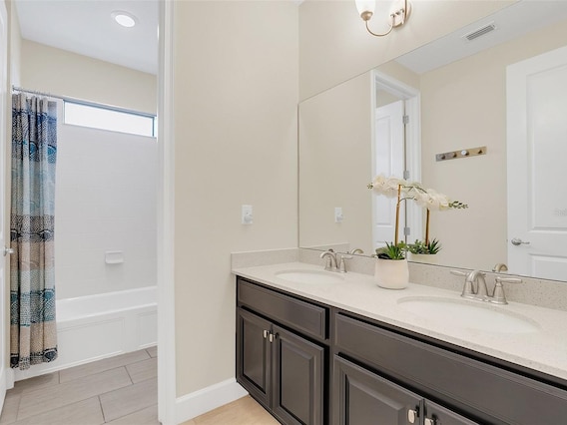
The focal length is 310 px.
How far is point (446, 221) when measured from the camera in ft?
5.05

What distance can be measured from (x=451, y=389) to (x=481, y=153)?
3.36 ft

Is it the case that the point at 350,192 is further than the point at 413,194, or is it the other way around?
the point at 350,192

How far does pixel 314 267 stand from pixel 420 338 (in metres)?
1.09

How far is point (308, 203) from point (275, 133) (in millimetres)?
564

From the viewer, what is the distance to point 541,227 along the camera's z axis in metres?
1.28

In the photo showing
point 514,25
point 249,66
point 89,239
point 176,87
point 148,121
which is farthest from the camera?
point 148,121

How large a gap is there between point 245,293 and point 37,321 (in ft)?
5.29

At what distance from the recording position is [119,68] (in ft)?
10.8

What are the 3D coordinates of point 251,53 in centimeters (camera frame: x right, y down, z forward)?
(-22, -108, 207)

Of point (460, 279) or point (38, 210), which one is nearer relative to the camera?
point (460, 279)

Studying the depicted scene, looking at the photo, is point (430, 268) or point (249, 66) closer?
point (430, 268)

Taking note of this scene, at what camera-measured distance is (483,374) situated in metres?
0.87

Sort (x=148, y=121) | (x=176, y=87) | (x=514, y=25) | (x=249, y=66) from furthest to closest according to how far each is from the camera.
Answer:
(x=148, y=121) → (x=249, y=66) → (x=176, y=87) → (x=514, y=25)

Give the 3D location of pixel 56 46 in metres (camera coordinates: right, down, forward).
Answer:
(-2.22, -1.63, 2.89)

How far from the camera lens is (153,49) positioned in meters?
3.03

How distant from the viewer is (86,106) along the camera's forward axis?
3.15 metres

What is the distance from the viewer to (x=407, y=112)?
172 centimetres

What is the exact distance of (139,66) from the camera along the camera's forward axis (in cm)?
334

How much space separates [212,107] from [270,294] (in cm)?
119

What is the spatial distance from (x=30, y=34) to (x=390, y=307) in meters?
3.70

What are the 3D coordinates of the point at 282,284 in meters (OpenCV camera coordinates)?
(-0.01, 0.37, 1.56)

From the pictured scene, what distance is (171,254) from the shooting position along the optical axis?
1.71m
